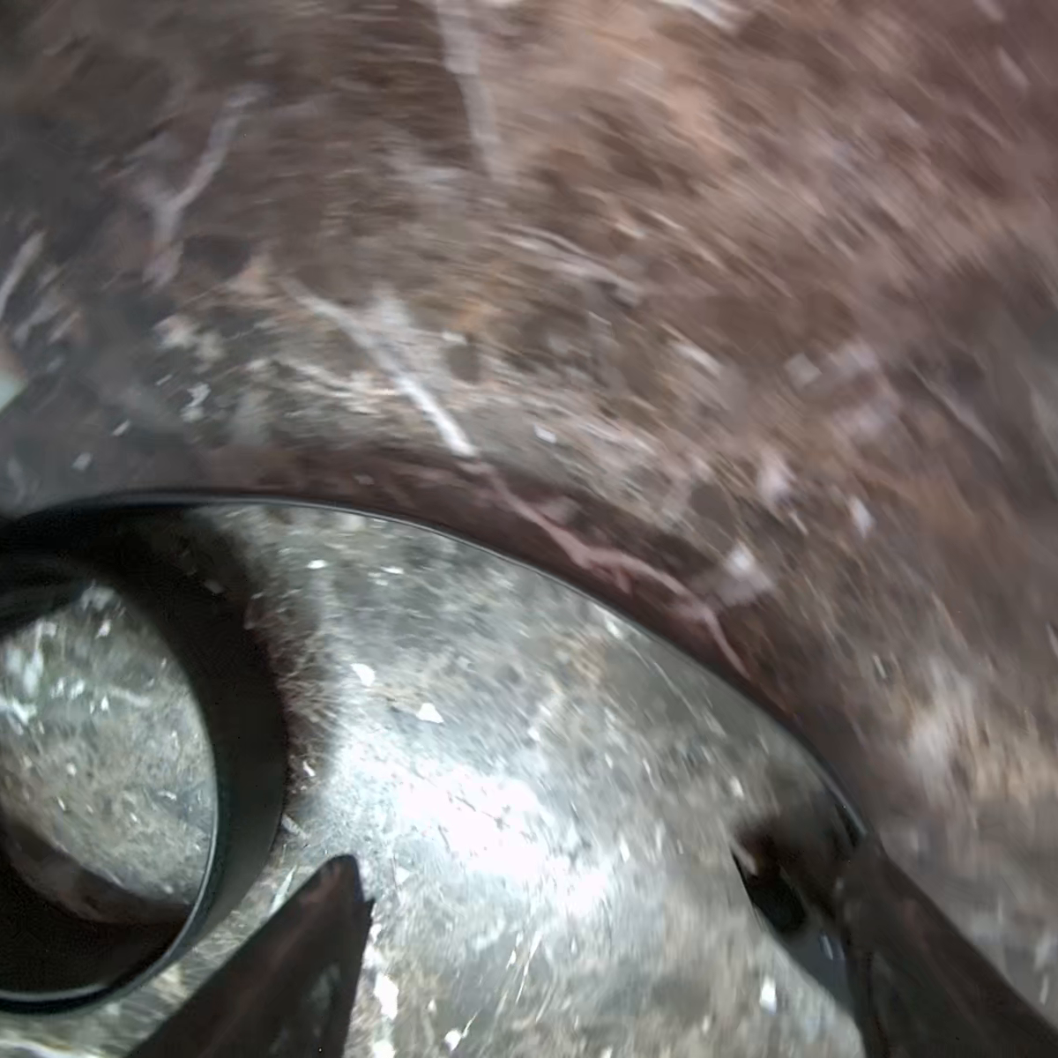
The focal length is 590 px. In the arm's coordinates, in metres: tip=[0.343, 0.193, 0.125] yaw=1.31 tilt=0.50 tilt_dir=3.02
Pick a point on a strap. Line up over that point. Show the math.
Strap: pixel (249, 724)
Where the gripper would land: (624, 707)
Gap right in the image ≈ -0.130 m
Gap up in the image ≈ -0.006 m
Image right, in the arm's axes = (cos(yaw), sin(yaw)) = (cos(1.31), sin(1.31)) = (0.258, 0.966)
Image up, in the arm's axes = (-sin(yaw), cos(yaw)) = (-0.966, 0.258)
Move = gap right * image right + gap up * image up = -0.130 * (0.258, 0.966) + (-0.006) * (-0.966, 0.258) = (-0.028, -0.127) m
Goal = tip + move = (0.343, 0.193) + (-0.028, -0.127) = (0.315, 0.066) m
Length of the move = sqrt((-0.028)^2 + (-0.127)^2) = 0.130 m
Lined up already (within 0.02 m)? 0.130 >= 0.02, so no
